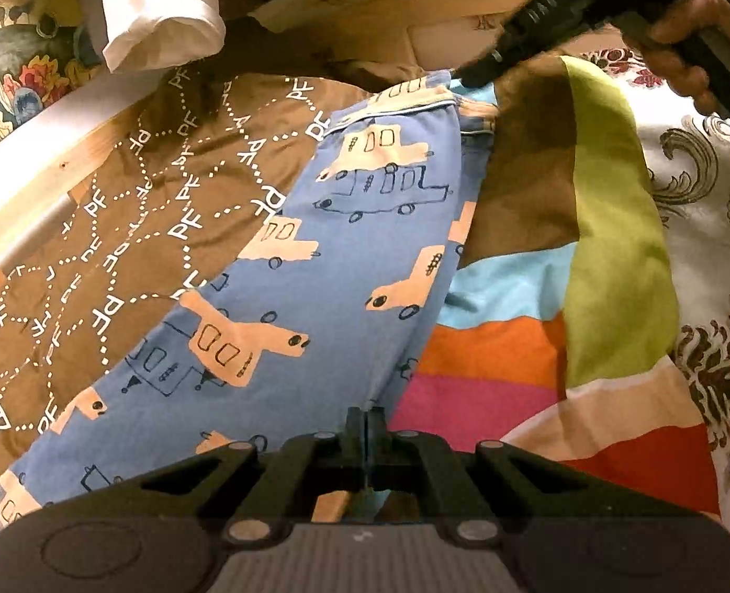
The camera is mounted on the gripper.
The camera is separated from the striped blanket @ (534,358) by 166 mm.
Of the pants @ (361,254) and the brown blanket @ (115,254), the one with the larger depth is the brown blanket.
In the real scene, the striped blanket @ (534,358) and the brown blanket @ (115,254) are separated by 337 mm, point to point.
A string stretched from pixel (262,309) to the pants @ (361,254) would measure 70 mm.
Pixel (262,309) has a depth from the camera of 235 mm.
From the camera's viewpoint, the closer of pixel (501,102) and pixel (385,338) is pixel (385,338).
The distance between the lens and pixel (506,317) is 188 mm.
